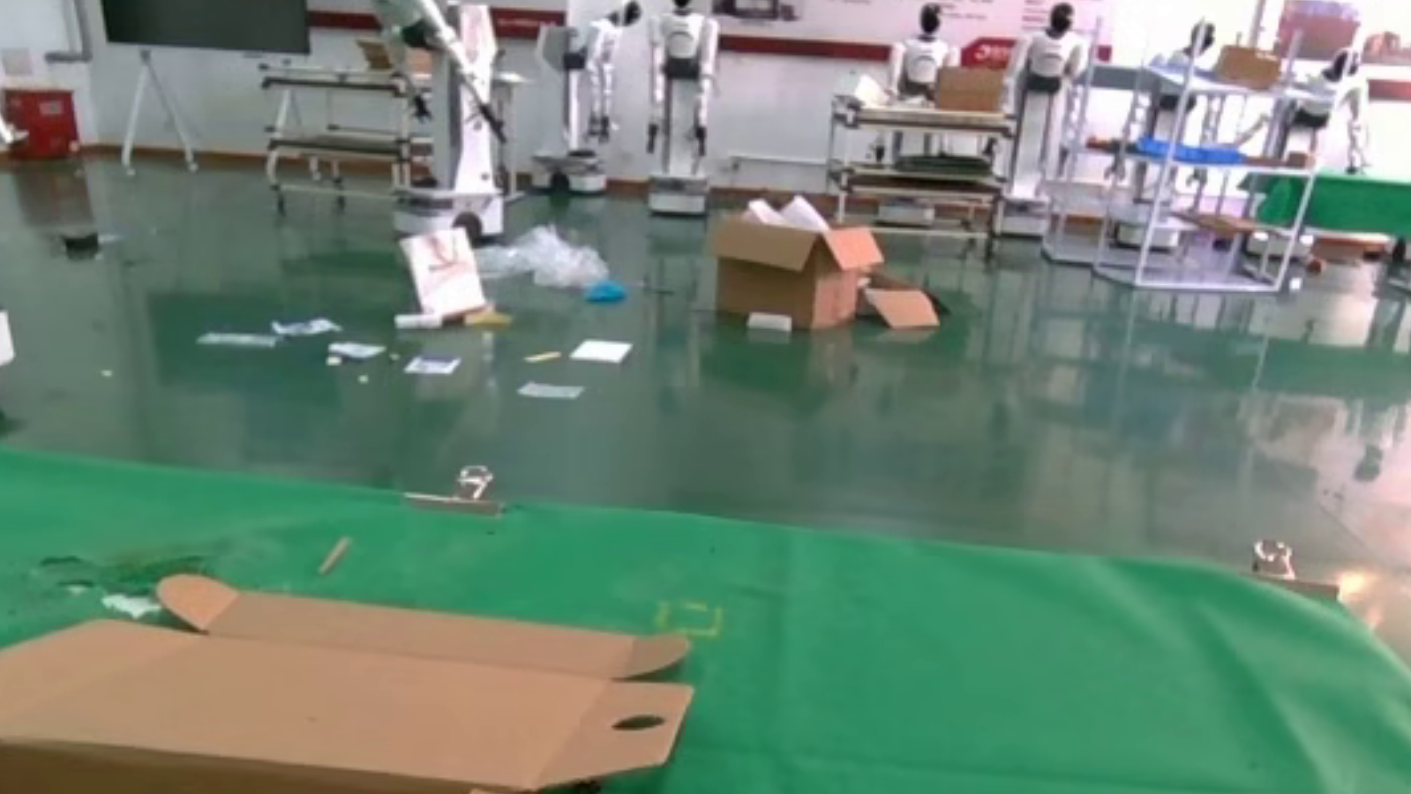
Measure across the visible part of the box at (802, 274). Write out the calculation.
True span ≈ 57.3 cm
Edge pixels: (718, 267), (861, 280)
Span in the image = sqrt((861 - 718)^2 + (280 - 267)^2) = 144 px
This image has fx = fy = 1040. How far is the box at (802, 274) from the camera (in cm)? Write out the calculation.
Depth = focal length * true span / span in the image = 1040 * 57.3 / 144 = 413.8 cm
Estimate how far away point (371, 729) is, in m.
0.449
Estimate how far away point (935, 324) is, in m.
4.263
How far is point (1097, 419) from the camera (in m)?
3.349
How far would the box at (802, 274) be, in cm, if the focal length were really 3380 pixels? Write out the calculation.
Depth = focal length * true span / span in the image = 3380 * 57.3 / 144 = 1345.0 cm
